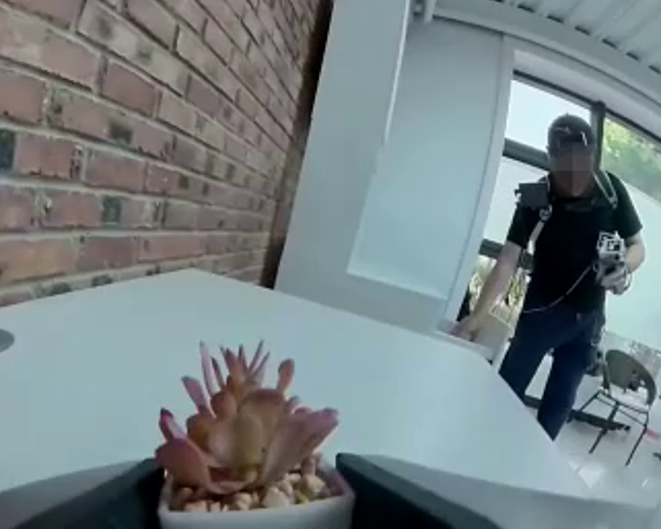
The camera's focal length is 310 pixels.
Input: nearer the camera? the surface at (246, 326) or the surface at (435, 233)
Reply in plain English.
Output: It's the surface at (246, 326).
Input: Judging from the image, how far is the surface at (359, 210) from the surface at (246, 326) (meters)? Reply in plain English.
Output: I'd say 0.77 meters.
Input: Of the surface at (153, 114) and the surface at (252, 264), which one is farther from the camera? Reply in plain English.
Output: The surface at (252, 264) is the more distant one.
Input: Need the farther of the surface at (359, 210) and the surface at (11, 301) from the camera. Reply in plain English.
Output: The surface at (359, 210).
